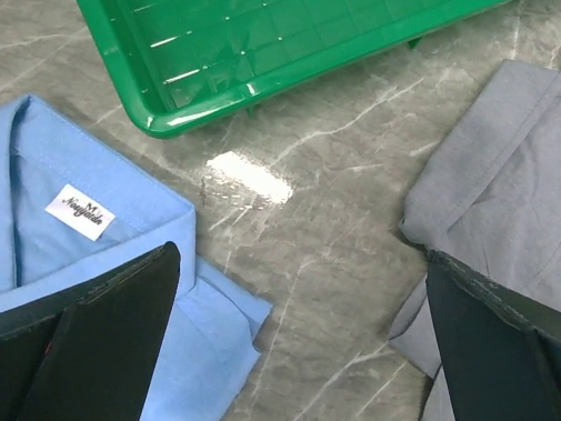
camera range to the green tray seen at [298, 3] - 0.30 m
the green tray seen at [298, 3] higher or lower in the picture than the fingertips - Higher
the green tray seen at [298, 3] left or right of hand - Left
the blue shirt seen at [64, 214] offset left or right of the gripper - Left 0.14 m
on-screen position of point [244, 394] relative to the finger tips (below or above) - Below
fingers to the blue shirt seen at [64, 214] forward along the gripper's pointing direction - 0.07 m
